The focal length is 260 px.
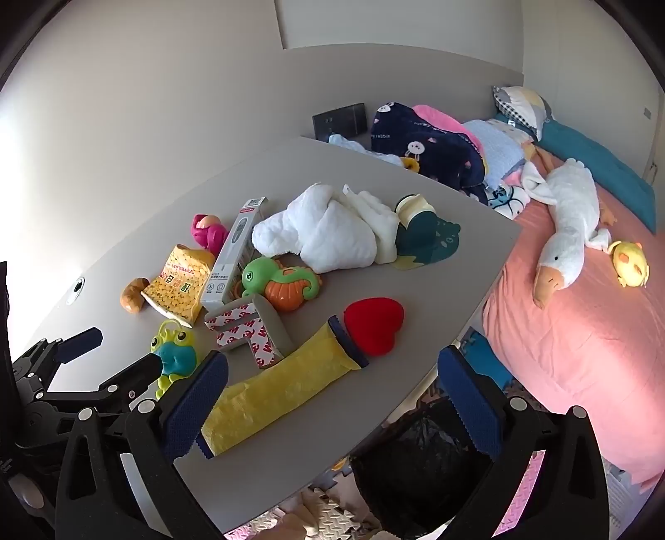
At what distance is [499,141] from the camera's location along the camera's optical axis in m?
0.70

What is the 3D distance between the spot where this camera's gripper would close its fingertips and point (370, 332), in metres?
0.06

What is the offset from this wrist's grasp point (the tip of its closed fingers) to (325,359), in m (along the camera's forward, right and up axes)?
(0.045, -0.006, -0.021)

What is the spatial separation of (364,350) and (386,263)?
100mm

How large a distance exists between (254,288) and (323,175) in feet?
0.79

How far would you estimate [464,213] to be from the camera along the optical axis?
289 millimetres

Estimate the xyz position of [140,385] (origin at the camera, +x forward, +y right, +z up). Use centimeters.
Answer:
(11.1, -11.5, -6.4)

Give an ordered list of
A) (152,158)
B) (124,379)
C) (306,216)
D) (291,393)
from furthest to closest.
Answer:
(152,158) → (306,216) → (291,393) → (124,379)

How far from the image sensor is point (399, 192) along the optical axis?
0.33 meters

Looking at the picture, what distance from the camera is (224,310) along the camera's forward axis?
0.651 ft

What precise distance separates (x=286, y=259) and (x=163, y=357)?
0.16 meters

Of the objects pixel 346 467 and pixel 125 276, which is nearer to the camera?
pixel 125 276

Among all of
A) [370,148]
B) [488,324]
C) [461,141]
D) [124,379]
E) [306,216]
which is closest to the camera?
[124,379]

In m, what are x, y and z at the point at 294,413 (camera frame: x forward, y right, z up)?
(0.170, -0.028, -0.100)

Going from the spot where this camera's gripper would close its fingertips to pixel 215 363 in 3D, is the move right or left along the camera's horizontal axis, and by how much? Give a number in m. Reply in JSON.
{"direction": "left", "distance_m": 0.050}

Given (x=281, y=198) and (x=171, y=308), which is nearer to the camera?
(x=171, y=308)

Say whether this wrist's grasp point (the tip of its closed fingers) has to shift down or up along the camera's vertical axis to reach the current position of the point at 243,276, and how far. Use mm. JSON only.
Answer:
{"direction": "up", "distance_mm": 39}

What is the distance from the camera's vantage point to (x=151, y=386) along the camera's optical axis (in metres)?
0.19

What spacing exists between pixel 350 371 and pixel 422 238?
0.492 feet

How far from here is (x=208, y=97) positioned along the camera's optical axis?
0.34m

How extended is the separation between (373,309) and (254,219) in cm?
17.7

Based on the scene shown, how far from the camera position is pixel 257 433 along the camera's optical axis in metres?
0.16

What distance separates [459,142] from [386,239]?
1.406 feet

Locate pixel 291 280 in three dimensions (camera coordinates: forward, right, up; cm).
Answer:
(22.0, -3.5, -0.1)

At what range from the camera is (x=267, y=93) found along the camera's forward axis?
0.41m

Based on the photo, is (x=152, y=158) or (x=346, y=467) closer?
(x=152, y=158)

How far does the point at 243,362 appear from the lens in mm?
200
